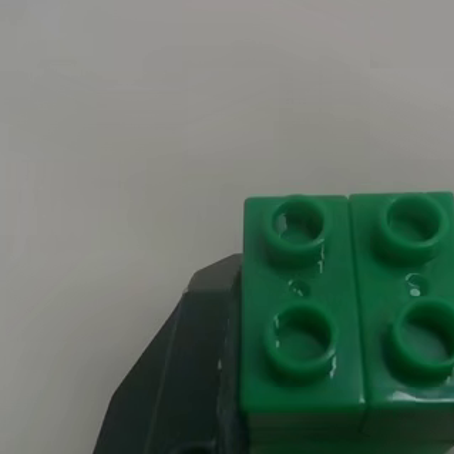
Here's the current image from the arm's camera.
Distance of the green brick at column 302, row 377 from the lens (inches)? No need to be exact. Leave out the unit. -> 3
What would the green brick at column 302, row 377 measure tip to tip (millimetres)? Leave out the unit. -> 32
